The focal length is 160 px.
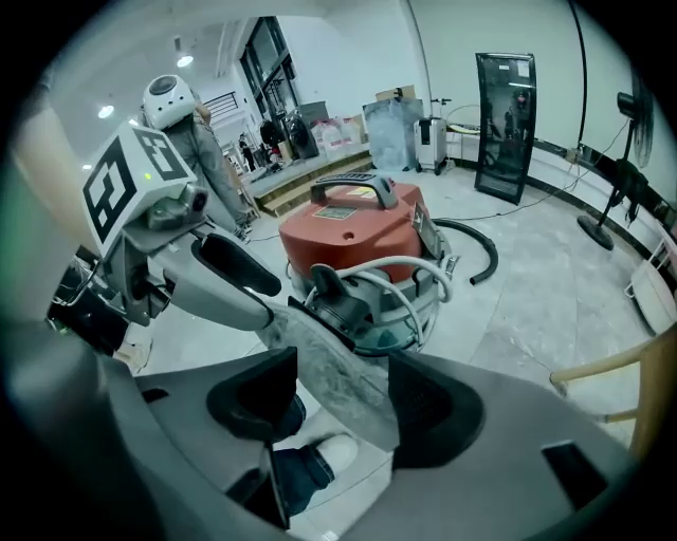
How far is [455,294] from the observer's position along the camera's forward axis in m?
0.542

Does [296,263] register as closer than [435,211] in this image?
Yes

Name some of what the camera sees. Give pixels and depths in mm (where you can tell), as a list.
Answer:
- red vacuum cleaner (354, 226): 180 mm
- black hose (492, 258)
- grey dust bag (343, 364)

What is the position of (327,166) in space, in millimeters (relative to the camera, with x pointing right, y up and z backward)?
(-205, 1432, -1918)

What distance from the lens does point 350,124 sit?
1.911m

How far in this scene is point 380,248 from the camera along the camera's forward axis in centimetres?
16.8

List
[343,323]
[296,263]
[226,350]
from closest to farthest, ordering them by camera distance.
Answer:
[343,323]
[296,263]
[226,350]

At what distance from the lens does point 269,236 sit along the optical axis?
1281mm

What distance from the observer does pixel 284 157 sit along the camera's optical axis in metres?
3.437

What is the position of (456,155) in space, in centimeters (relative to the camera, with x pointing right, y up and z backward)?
(142.0, 144.7, -146.2)

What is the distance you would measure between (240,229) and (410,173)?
1.983 metres

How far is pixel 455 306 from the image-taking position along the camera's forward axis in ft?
1.674

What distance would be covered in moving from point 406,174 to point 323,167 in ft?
3.543

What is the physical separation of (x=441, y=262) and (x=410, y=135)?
6.567 feet

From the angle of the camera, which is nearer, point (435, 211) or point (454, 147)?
point (435, 211)

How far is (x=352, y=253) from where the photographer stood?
16.3 centimetres

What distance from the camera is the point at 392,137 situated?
1.457 metres

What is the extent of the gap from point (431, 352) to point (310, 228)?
0.512m
